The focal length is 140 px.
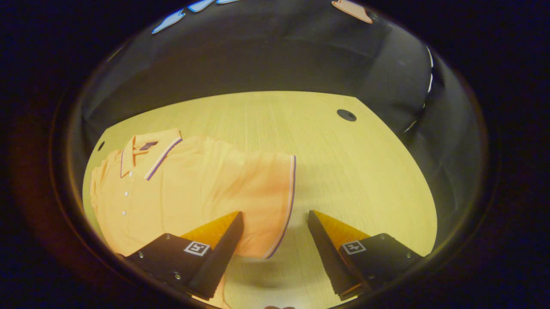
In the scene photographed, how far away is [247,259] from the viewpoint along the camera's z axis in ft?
0.344

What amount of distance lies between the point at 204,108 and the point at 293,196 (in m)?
0.316

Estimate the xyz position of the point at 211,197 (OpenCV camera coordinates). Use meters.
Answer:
(-0.080, 0.055, 0.151)

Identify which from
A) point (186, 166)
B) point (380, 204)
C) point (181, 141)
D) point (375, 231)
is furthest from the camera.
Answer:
point (181, 141)

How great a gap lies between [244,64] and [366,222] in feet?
1.454

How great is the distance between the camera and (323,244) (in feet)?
0.293

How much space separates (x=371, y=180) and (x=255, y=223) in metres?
0.179

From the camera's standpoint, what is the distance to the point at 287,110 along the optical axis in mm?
295

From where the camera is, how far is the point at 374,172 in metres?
0.183

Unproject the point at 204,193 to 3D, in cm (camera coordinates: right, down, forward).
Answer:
(-9.1, 5.1, 15.3)

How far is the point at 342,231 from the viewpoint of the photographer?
0.092 meters

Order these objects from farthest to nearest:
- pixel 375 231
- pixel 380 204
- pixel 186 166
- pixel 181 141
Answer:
pixel 181 141
pixel 186 166
pixel 380 204
pixel 375 231

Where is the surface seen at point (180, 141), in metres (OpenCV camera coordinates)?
(-0.182, -0.036, 0.216)

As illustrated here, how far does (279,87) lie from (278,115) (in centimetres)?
16.0

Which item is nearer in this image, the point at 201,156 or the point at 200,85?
the point at 201,156

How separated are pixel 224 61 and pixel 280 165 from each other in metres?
0.330

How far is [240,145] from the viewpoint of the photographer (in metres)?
0.214

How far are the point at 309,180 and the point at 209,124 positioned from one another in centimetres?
22.8

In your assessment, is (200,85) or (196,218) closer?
(196,218)

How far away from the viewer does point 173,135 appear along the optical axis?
220mm

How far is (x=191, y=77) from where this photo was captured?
0.862 feet

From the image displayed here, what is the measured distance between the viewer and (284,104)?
0.315 metres

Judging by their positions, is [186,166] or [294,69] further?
[294,69]
